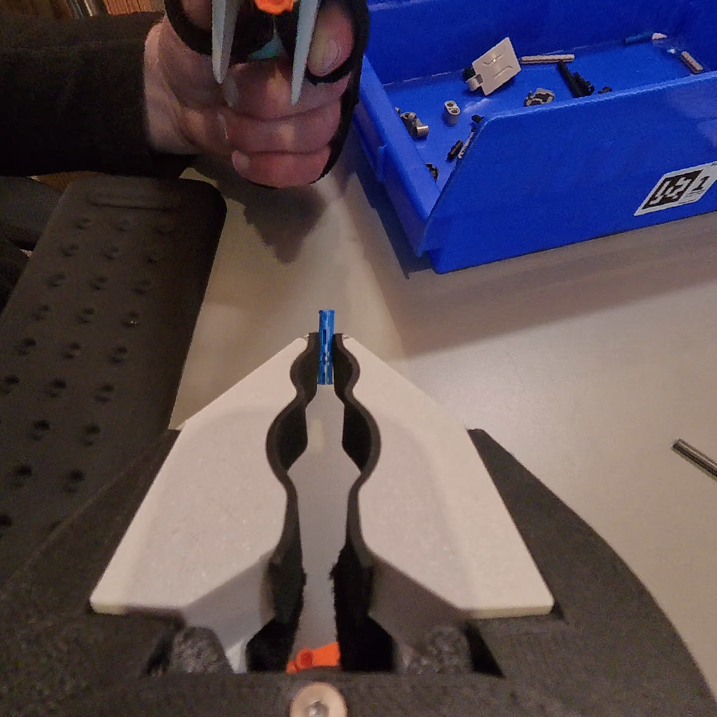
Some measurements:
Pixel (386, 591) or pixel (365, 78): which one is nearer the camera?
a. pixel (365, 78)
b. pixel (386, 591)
b. pixel (386, 591)
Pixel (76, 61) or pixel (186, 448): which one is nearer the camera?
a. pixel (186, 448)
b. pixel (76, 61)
a. pixel (186, 448)
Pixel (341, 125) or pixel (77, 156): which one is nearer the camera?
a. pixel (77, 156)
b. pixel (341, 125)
b. pixel (341, 125)
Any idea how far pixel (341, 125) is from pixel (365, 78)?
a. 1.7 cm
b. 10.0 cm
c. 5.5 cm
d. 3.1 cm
c. 5.5 cm
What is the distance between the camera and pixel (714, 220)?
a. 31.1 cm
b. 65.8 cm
a. 31.1 cm
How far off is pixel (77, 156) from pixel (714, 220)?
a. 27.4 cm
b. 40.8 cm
b. 40.8 cm
